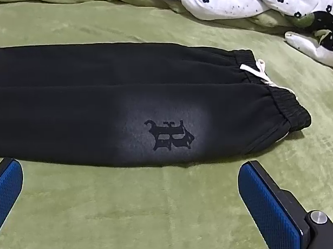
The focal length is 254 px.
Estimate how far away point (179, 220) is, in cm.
27.9
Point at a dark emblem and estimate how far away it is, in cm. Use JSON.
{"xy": [169, 136], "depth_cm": 36.5}
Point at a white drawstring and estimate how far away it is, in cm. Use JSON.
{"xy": [260, 72], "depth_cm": 49.0}
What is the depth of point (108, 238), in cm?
25.8
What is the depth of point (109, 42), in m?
0.611
